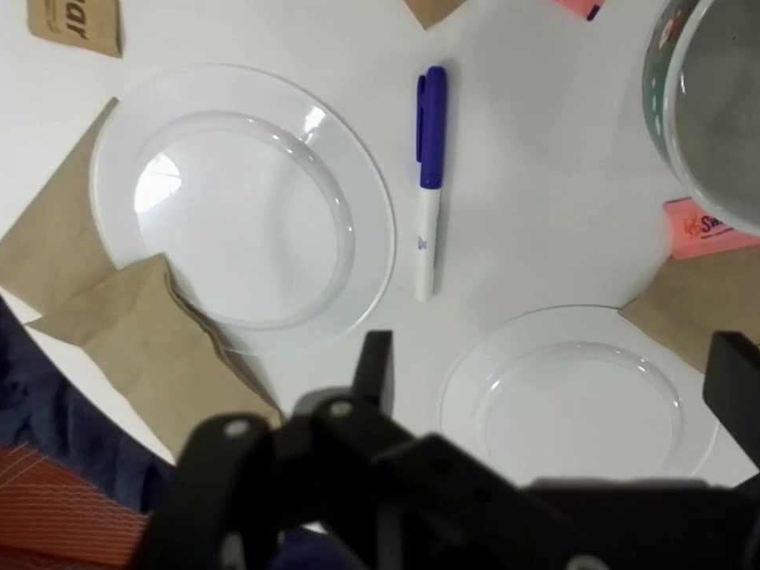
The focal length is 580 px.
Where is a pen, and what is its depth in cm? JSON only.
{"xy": [432, 84], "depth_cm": 29.2}
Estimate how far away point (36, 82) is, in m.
0.323
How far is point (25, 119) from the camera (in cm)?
33.4
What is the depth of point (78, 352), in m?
0.412
